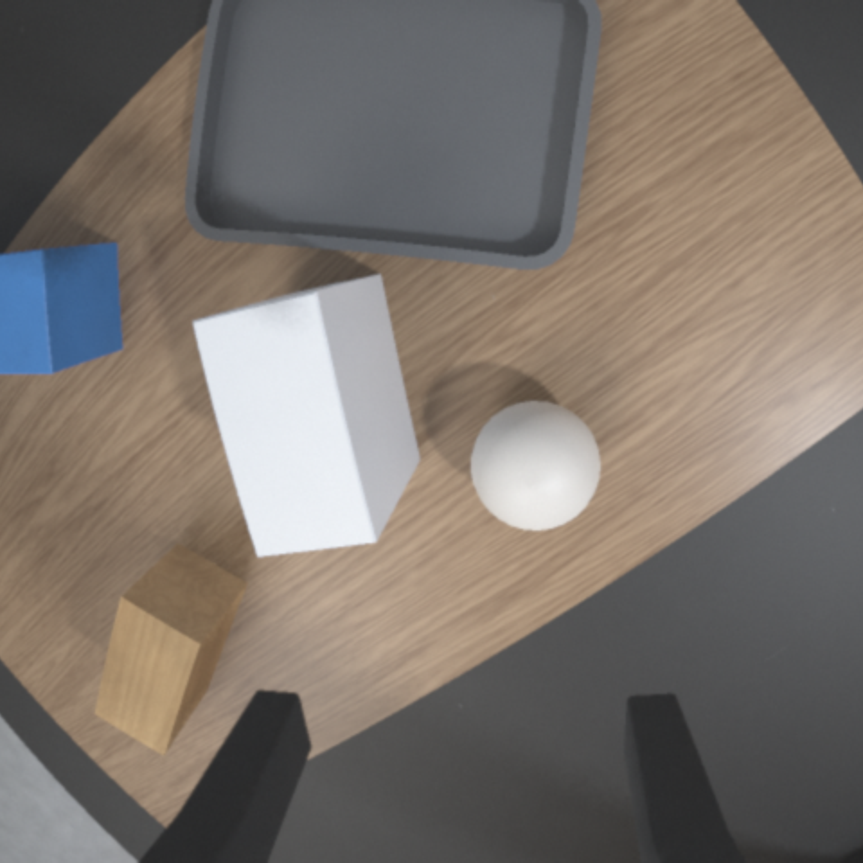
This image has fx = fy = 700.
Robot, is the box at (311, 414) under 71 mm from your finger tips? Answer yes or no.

no

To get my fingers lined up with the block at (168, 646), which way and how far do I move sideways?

Should be 15.8 cm left.

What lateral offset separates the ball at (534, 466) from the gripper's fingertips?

Estimate: 1.2 cm right.

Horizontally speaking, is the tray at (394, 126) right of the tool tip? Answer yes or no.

no

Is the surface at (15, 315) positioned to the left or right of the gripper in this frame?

Pretty sure it's left.

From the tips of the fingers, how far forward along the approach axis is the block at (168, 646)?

Roughly 16.0 cm.

